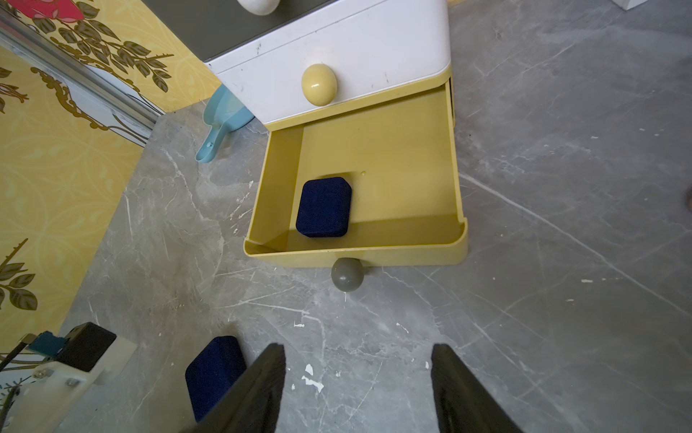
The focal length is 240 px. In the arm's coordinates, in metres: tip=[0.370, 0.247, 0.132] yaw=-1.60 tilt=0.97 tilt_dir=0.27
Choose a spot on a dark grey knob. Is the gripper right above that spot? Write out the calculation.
Dark grey knob: pixel (347, 269)
Going straight down, the gripper lands at: (414, 350)
Error right in the image ≈ -0.042 m
Error up in the image ≈ 0.056 m
Image right, in the arm's axes = (cos(yaw), sin(yaw)) = (cos(-1.60), sin(-1.60)) = (-0.029, -1.000)
Image up, in the arm's axes = (-sin(yaw), cos(yaw)) = (1.000, -0.029)
Move = error right * image right + error up * image up = -0.042 * (-0.029, -1.000) + 0.056 * (1.000, -0.029) = (0.057, 0.040) m
New position = tip + move = (0.370, 0.247) + (0.057, 0.040) = (0.427, 0.287) m
Length of the move = sqrt(0.057^2 + 0.040^2) = 0.070 m
Lined up (within 0.02 m)? 0.070 >= 0.02, so no
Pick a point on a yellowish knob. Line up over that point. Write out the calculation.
Yellowish knob: pixel (318, 75)
Going straight down, the gripper lands at: (414, 350)
Error right in the image ≈ -0.032 m
Error up in the image ≈ 0.174 m
Image right, in the arm's axes = (cos(yaw), sin(yaw)) = (cos(-1.60), sin(-1.60)) = (-0.029, -1.000)
Image up, in the arm's axes = (-sin(yaw), cos(yaw)) = (1.000, -0.029)
Move = error right * image right + error up * image up = -0.032 * (-0.029, -1.000) + 0.174 * (1.000, -0.029) = (0.175, 0.027) m
New position = tip + move = (0.370, 0.247) + (0.175, 0.027) = (0.545, 0.274) m
Length of the move = sqrt(0.175^2 + 0.027^2) = 0.177 m
Already lined up (within 0.02 m)? 0.177 >= 0.02, so no
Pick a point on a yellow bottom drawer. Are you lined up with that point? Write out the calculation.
Yellow bottom drawer: pixel (385, 145)
Going straight down, the gripper lands at: (414, 350)
Error right in the image ≈ -0.012 m
Error up in the image ≈ 0.194 m
Image right, in the arm's axes = (cos(yaw), sin(yaw)) = (cos(-1.60), sin(-1.60)) = (-0.029, -1.000)
Image up, in the arm's axes = (-sin(yaw), cos(yaw)) = (1.000, -0.029)
Move = error right * image right + error up * image up = -0.012 * (-0.029, -1.000) + 0.194 * (1.000, -0.029) = (0.194, 0.006) m
New position = tip + move = (0.370, 0.247) + (0.194, 0.006) = (0.564, 0.253) m
Length of the move = sqrt(0.194^2 + 0.006^2) = 0.194 m
Lined up (within 0.02 m)? 0.194 >= 0.02, so no
